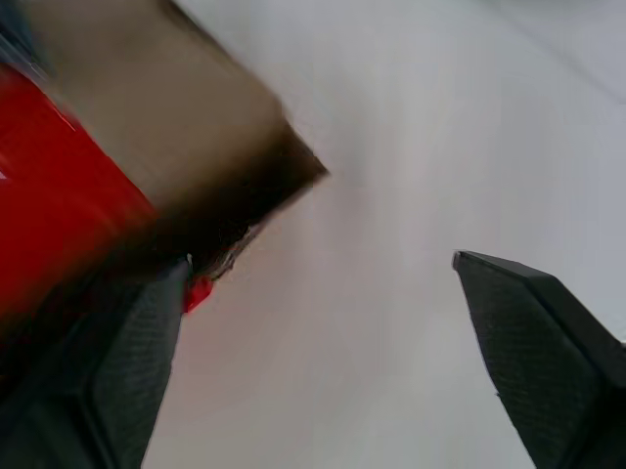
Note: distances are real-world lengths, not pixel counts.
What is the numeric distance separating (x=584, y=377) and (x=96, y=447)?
7.4cm

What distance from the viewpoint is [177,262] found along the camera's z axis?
90mm

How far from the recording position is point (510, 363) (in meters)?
0.077

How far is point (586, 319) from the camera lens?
65 mm

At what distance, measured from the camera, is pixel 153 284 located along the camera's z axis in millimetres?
74

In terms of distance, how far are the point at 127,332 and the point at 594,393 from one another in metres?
0.073

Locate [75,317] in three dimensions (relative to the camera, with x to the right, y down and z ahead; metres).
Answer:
(-0.053, 0.019, 0.088)

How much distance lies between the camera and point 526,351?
7.1cm

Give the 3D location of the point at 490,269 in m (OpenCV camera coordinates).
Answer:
(0.041, 0.008, 0.086)

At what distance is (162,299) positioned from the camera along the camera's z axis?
7.9 centimetres

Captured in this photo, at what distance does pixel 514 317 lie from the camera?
0.247 feet

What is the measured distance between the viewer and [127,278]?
0.074m

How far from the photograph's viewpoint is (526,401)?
0.072 metres

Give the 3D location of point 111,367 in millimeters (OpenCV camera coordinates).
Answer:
(-30, 21, 58)
